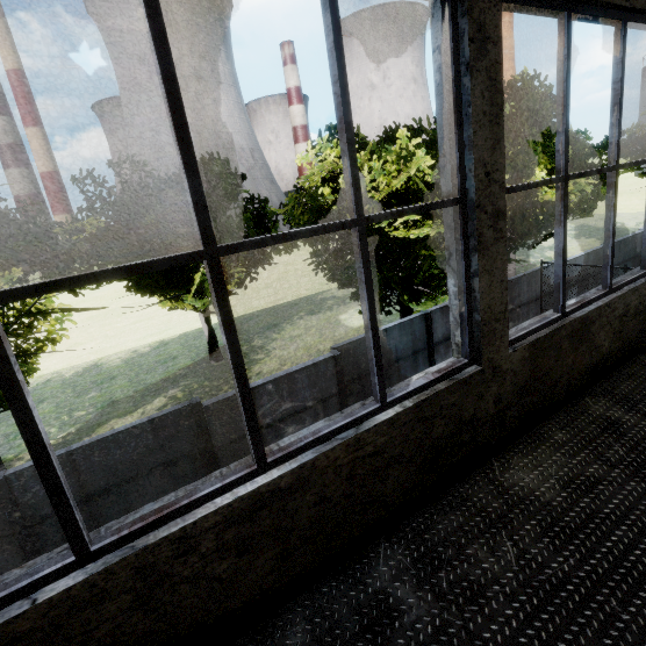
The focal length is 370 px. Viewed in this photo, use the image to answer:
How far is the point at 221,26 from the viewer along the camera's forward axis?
204ft

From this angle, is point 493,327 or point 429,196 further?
point 429,196

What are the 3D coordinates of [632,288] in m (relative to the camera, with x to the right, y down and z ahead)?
(3.44, -0.39, 4.15)

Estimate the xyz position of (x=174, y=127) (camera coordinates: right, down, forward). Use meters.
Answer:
(-0.66, -0.88, 1.62)

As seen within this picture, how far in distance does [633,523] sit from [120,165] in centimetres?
1665

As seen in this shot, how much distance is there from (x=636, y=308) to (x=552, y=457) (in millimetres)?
2339

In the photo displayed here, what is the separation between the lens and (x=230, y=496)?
2.10m

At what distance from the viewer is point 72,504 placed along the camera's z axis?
1747mm

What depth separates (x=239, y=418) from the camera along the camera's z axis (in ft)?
23.2

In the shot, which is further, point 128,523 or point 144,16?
point 128,523

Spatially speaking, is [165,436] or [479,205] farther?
[165,436]

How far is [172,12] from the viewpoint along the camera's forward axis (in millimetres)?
56119

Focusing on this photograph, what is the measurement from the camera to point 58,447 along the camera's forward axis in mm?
13230

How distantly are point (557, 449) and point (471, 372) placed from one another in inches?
46.7

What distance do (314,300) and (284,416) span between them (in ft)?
63.9

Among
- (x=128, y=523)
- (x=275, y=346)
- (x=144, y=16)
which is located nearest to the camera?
(x=144, y=16)

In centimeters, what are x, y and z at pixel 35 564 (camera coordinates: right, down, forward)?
(-142, 119, 188)

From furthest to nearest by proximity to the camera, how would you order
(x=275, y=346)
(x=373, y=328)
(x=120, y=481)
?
(x=275, y=346), (x=120, y=481), (x=373, y=328)

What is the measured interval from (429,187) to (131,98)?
7112 centimetres

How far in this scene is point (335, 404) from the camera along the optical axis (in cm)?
822

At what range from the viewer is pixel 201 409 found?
680cm

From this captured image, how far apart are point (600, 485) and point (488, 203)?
2.30 m

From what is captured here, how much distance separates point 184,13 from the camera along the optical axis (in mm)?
56804
